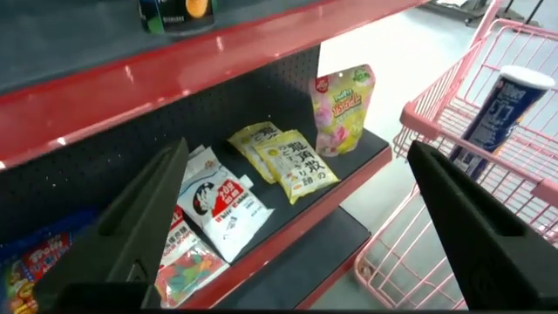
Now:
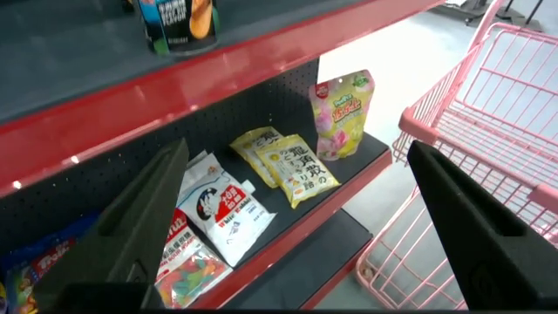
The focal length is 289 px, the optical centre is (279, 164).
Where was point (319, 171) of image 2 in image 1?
[318, 167]
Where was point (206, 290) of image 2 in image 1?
[201, 286]
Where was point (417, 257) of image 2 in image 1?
[415, 256]
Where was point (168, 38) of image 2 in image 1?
[163, 17]
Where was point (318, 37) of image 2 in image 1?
[319, 22]
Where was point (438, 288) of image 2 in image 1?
[437, 287]
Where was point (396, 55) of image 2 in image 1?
[396, 54]
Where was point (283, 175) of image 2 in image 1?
[282, 171]
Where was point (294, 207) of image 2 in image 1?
[292, 202]
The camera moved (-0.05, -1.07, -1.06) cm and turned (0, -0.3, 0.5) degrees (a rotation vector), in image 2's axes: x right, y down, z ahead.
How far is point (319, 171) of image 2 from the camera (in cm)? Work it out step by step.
Same point in image 1: (318, 167)
Lens distortion: small
Corrected for the turn = (318, 167) rotated by (0, 0.3, -0.5) degrees = (320, 167)
Disparity in y = 167 - 171 = -4 px, too small to triangulate
Depth by eye: about 67.0 cm
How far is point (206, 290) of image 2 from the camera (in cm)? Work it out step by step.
Same point in image 1: (201, 286)
Lens distortion: small
Corrected for the turn = (201, 286) rotated by (0, 0.3, -0.5) degrees = (204, 286)
Disparity in y = 286 - 290 = -4 px, too small to triangulate
Depth by eye: about 50.1 cm
